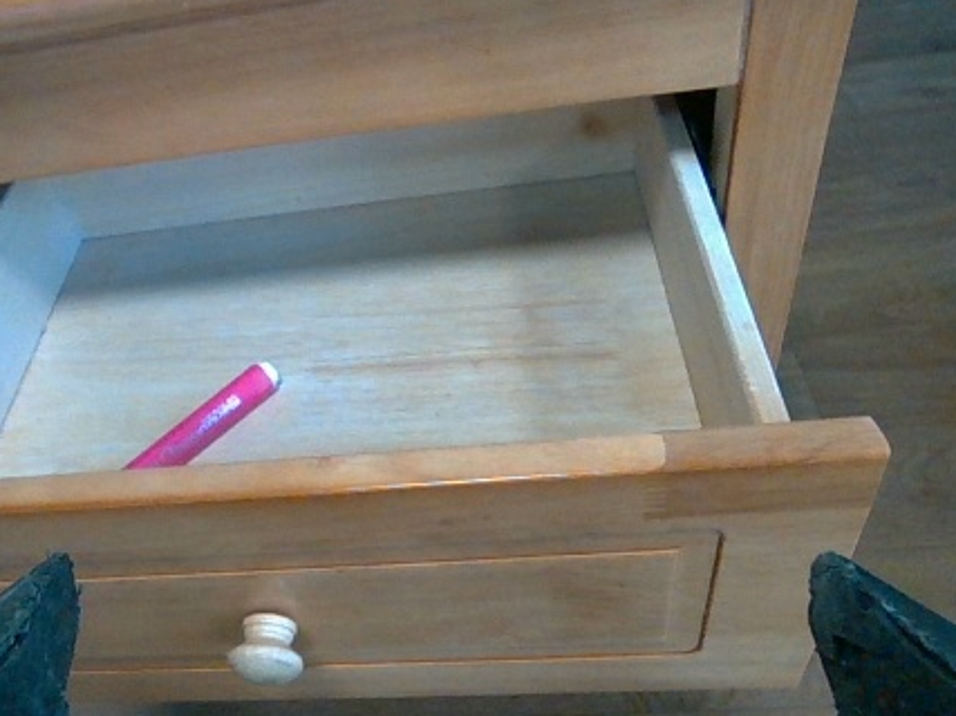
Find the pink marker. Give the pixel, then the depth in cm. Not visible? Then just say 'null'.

<207, 417>, 41.4 cm

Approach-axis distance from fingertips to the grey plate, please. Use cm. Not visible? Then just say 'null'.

null

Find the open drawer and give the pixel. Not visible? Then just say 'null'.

<310, 603>

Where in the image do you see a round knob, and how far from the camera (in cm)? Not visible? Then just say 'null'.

<267, 652>, 29.0 cm

